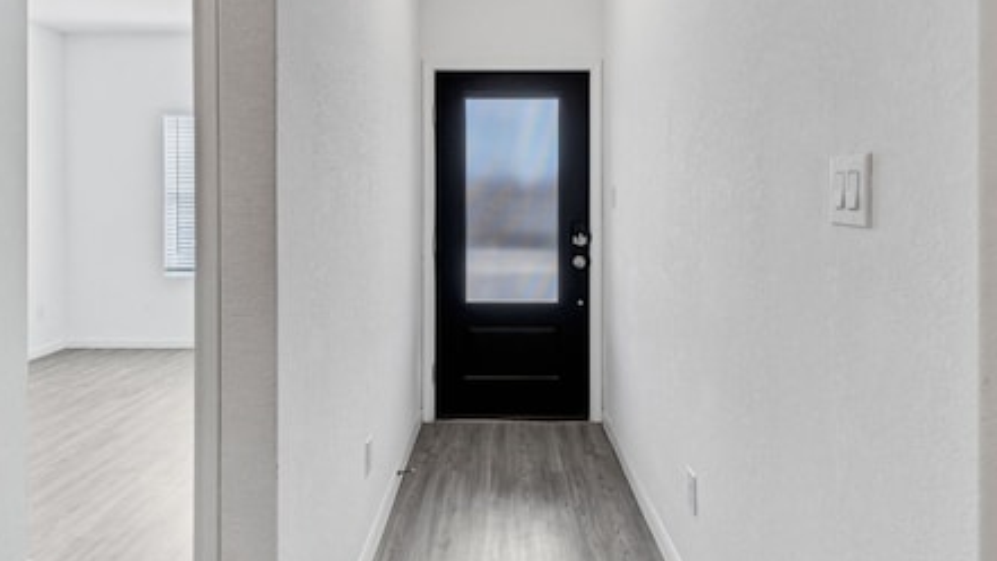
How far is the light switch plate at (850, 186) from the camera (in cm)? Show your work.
Edge pixels: (851, 155), (852, 227)
Real span ≈ 11.8 cm
Apparent span = √((852 - 851)² + (227 - 155)²) = 72 px
Focal length ≈ 770 px
Depth = focal length × real span / apparent span = 770 × 11.8 / 72 = 126.2 cm
